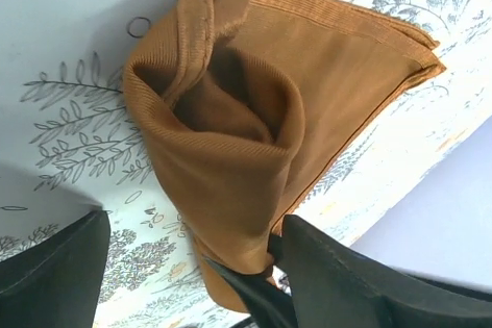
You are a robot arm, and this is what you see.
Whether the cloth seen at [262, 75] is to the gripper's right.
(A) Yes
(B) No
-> A
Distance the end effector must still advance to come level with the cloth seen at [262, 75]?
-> 17 mm
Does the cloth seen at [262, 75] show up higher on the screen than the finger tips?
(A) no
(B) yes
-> B
